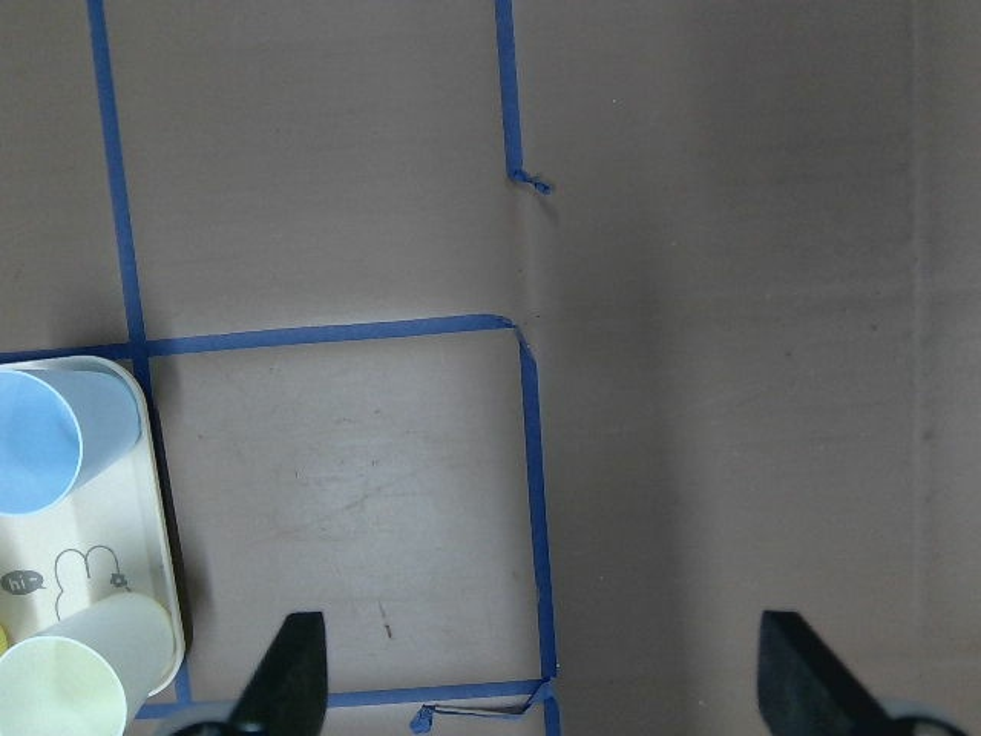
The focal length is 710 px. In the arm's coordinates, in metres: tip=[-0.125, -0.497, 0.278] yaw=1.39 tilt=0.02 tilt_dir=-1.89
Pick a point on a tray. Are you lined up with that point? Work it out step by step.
Tray: pixel (97, 545)
Spot straight below the gripper: (521, 416)
Offset right in the picture ~ -0.274 m
Offset up in the picture ~ -0.083 m
Picture right, in the arm's axes = (cos(yaw), sin(yaw)) = (cos(1.39), sin(1.39)) = (0.180, 0.984)
Picture up, in the arm's axes = (-sin(yaw), cos(yaw)) = (-0.984, 0.180)
Move = offset right * picture right + offset up * picture up = -0.274 * (0.180, 0.984) + (-0.083) * (-0.984, 0.180) = (0.032, -0.285) m
New position = tip + move = (-0.125, -0.497) + (0.032, -0.285) = (-0.093, -0.782) m
Distance to move = sqrt(0.032**2 + (-0.285)**2) = 0.287 m
Lined up (within 0.02 m)? 0.287 >= 0.02, so no
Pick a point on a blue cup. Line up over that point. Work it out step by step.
Blue cup: pixel (46, 448)
Spot straight below the gripper: (521, 416)
Offset right in the picture ~ -0.288 m
Offset up in the picture ~ -0.014 m
Picture right, in the arm's axes = (cos(yaw), sin(yaw)) = (cos(1.39), sin(1.39)) = (0.180, 0.984)
Picture up, in the arm's axes = (-sin(yaw), cos(yaw)) = (-0.984, 0.180)
Move = offset right * picture right + offset up * picture up = -0.288 * (0.180, 0.984) + (-0.014) * (-0.984, 0.180) = (-0.038, -0.286) m
New position = tip + move = (-0.125, -0.497) + (-0.038, -0.286) = (-0.163, -0.783) m
Distance to move = sqrt((-0.038)**2 + (-0.286)**2) = 0.289 m
Lined up already (within 0.02 m)? 0.289 >= 0.02, so no
